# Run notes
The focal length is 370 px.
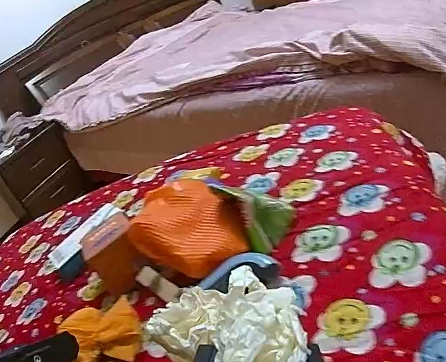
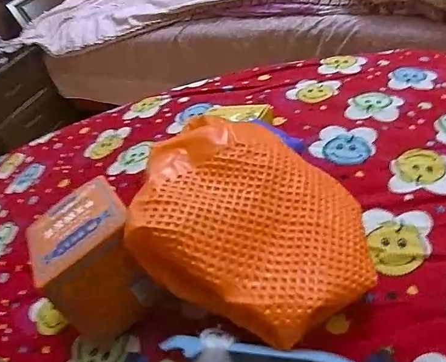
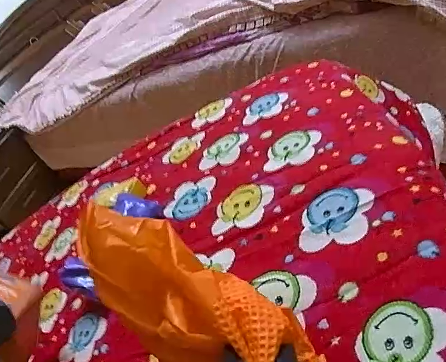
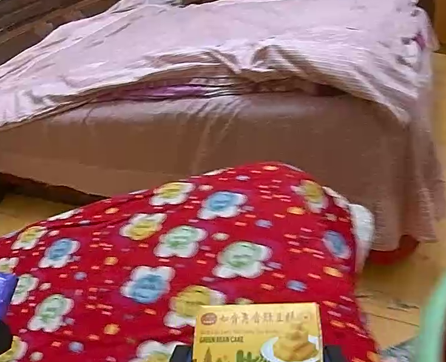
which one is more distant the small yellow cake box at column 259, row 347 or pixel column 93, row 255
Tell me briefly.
The more distant is pixel column 93, row 255.

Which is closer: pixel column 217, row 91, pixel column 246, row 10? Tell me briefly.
That's pixel column 217, row 91.

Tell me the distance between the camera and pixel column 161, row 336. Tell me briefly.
Its depth is about 0.228 m.

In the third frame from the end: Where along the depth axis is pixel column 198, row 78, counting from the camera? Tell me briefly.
Roughly 1.092 m.

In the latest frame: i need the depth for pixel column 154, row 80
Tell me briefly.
Approximately 1.002 m.

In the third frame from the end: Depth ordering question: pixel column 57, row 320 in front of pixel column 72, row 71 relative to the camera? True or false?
true

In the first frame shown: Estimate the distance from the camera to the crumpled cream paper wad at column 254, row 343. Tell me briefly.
0.110 m.

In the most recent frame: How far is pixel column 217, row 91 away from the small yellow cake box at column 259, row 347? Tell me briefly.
About 0.842 m apart.

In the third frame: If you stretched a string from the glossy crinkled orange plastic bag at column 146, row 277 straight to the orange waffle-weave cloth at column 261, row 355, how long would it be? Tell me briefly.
Around 0.049 m, point to point.

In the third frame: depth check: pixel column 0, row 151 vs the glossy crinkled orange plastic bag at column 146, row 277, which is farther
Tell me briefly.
The farther one is pixel column 0, row 151.

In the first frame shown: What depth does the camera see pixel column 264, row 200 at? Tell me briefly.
Roughly 0.264 m.

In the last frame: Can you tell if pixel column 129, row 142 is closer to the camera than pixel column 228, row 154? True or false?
false

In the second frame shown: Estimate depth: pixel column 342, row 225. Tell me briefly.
Close to 0.123 m.

